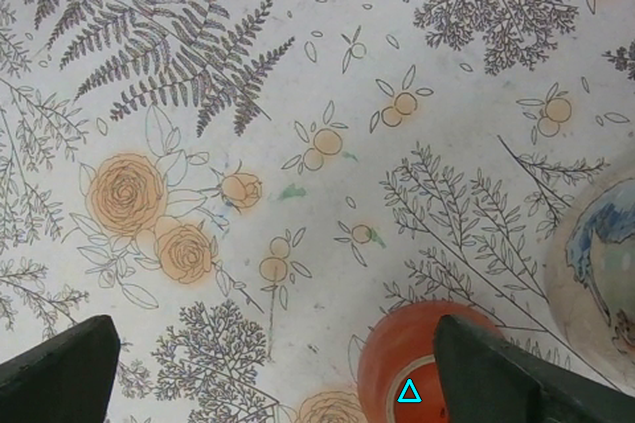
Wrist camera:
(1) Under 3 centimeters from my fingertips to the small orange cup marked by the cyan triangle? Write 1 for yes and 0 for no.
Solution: 0
